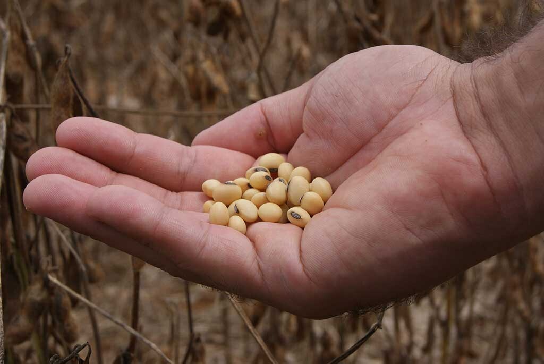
Operator: The length of the pile of soybeans is what in inches? Digits only.
Robot: 2.0
Operator: How far is the pile of soybeans from me, looking through this camera in inches? Digits only.
Robot: 13.6
